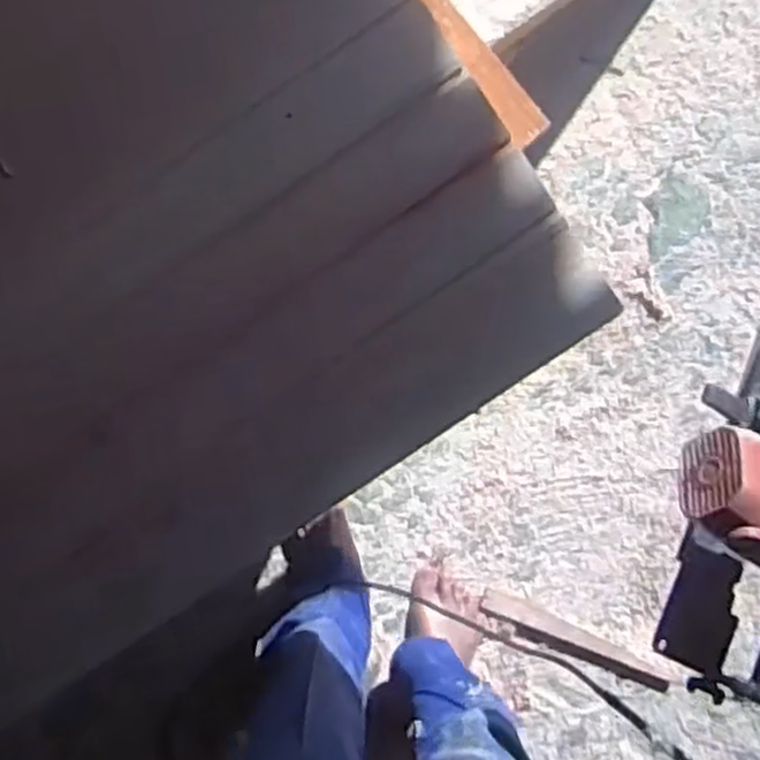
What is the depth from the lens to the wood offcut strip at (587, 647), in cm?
130.0
